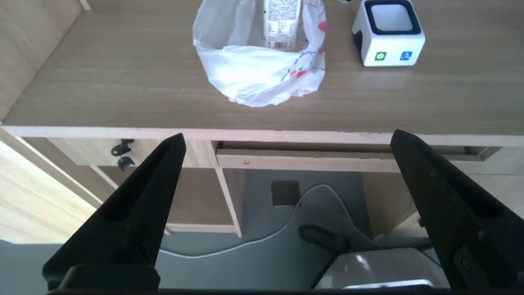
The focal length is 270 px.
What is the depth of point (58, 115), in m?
0.424
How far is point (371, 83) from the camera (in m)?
0.468
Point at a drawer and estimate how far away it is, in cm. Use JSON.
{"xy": [88, 151], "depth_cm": 49.6}
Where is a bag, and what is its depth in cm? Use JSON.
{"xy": [259, 74], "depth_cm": 39.0}
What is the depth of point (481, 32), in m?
0.557
